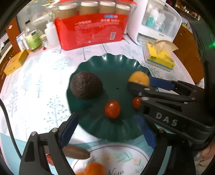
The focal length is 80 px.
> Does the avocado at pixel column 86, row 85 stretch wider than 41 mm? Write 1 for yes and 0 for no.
1
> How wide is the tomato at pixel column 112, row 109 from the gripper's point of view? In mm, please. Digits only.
32
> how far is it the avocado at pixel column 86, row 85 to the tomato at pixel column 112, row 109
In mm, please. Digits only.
69
